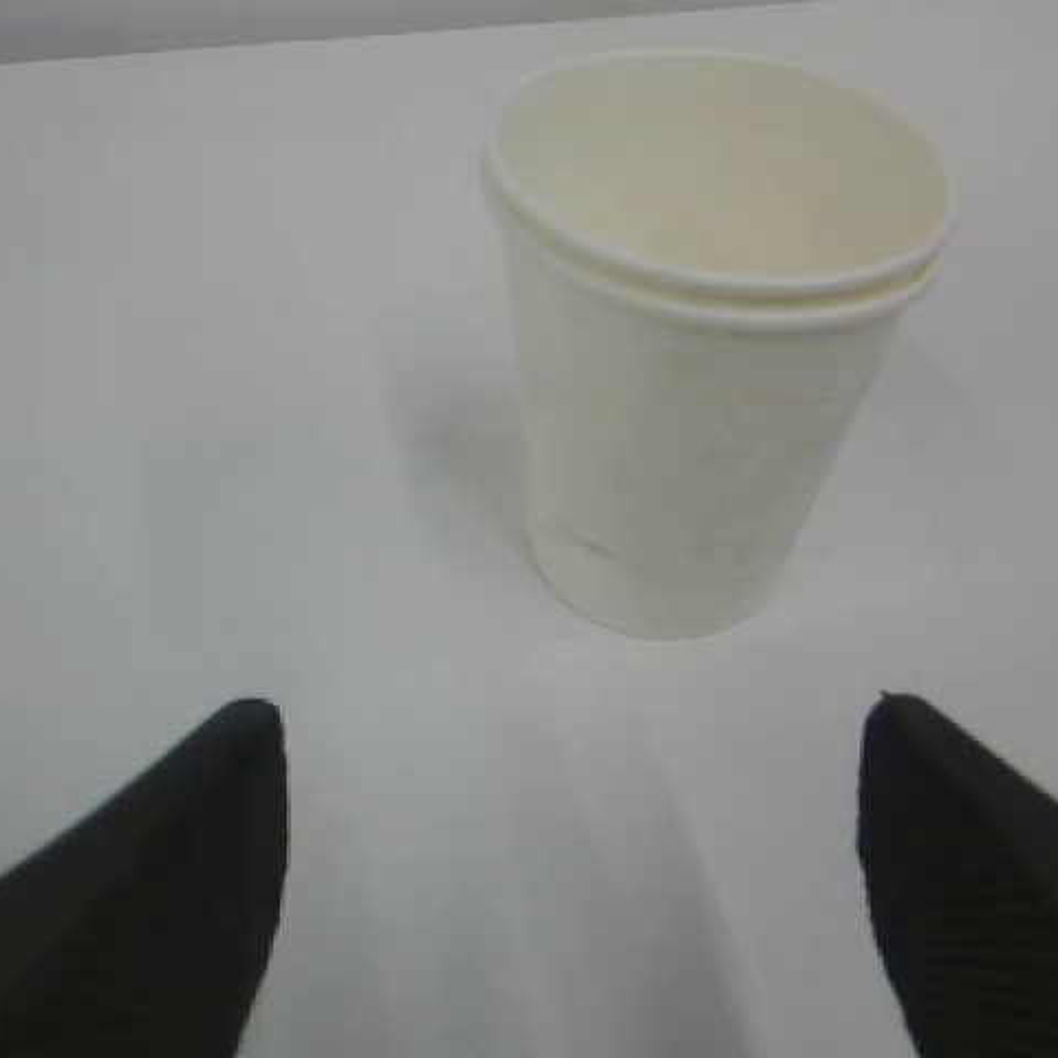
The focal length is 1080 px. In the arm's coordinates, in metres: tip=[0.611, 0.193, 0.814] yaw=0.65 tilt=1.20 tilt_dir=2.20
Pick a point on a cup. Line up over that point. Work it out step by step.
Cup: at (710, 331)
Spot straight below the gripper: (545, 1010)
Offset right in the picture ≈ 0.016 m
Offset up in the picture ≈ 0.054 m
Picture right, in the arm's axes = (cos(yaw), sin(yaw)) = (cos(0.65), sin(0.65)) = (0.796, 0.605)
Picture up, in the arm's axes = (-sin(yaw), cos(yaw)) = (-0.605, 0.796)
Move = offset right × picture right + offset up × picture up = 0.016 × (0.796, 0.605) + 0.054 × (-0.605, 0.796) = (-0.020, 0.053) m
New position = tip + move = (0.611, 0.193) + (-0.020, 0.053) = (0.591, 0.246) m
Distance to move = √((-0.020)² + 0.053²) = 0.057 m
Lined up to begin with (within 0.02 m)? 0.057 ≥ 0.02, so no
